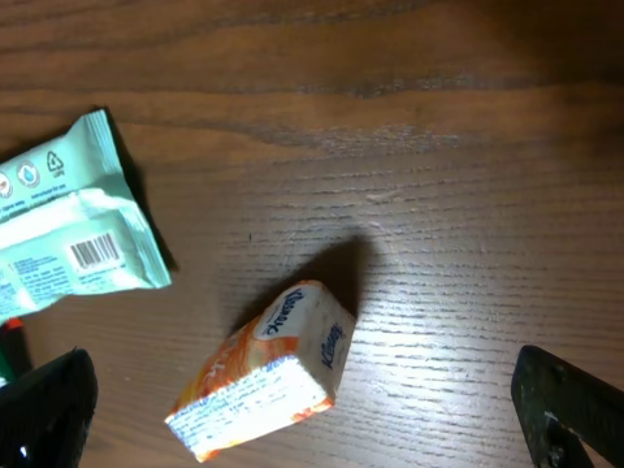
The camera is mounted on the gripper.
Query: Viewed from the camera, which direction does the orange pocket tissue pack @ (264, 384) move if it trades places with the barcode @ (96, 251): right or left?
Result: Left.
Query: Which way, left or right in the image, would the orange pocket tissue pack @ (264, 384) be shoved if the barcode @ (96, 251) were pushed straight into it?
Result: Right.
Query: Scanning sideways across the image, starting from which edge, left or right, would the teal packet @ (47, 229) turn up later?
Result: Right.
